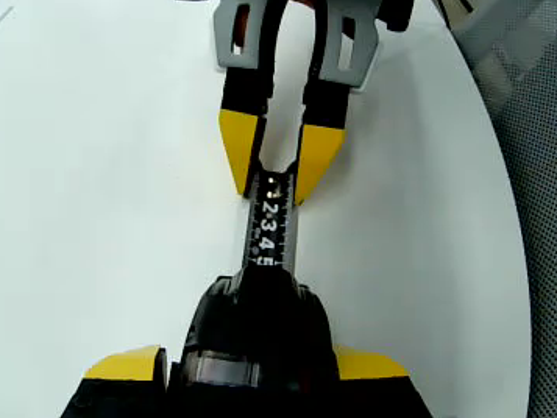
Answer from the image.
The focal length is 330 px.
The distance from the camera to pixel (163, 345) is 153 millimeters.
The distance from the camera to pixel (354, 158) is 210 millimeters.
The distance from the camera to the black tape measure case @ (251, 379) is 78 millimeters.
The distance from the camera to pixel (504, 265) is 185 millimeters.
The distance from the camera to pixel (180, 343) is 155 millimeters.
